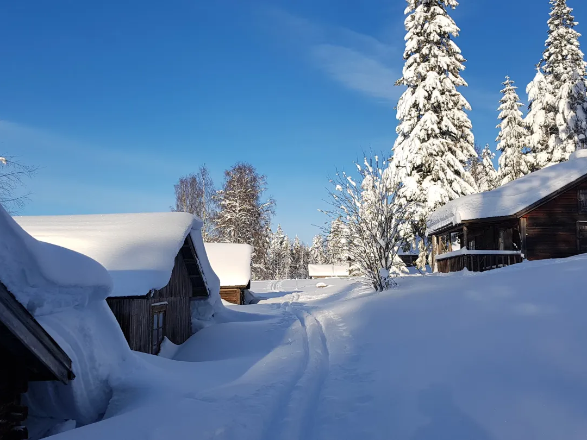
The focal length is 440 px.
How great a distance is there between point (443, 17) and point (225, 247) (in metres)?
19.5

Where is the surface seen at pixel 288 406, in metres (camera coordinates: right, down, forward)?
(-0.08, 2.66, 6.32)

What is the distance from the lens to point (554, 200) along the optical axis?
70.5 feet

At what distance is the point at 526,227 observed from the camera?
21.3 metres

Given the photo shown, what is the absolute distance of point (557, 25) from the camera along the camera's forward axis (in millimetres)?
33710

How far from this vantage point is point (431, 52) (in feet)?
85.1

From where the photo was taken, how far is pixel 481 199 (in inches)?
852

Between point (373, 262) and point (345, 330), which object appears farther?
point (373, 262)

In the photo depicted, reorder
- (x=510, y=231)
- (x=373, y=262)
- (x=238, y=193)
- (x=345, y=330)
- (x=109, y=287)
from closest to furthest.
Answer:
(x=109, y=287)
(x=345, y=330)
(x=373, y=262)
(x=510, y=231)
(x=238, y=193)

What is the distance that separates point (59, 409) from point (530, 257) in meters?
21.1

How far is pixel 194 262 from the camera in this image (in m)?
13.1

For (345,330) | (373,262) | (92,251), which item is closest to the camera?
(92,251)

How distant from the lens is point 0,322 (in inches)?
166

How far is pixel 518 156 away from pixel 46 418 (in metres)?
40.3

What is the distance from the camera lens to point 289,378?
7.86m

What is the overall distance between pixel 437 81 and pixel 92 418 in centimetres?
2485

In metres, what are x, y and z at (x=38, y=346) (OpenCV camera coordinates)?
(-2.64, 1.31, 4.42)

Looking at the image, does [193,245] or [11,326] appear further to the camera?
[193,245]

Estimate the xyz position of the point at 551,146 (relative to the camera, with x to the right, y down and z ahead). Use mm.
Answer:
(18569, -5274, 33130)

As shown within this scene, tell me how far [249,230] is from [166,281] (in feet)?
108

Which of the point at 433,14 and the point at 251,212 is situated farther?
the point at 251,212

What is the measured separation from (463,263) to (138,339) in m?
16.0

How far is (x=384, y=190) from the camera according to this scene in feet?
62.0
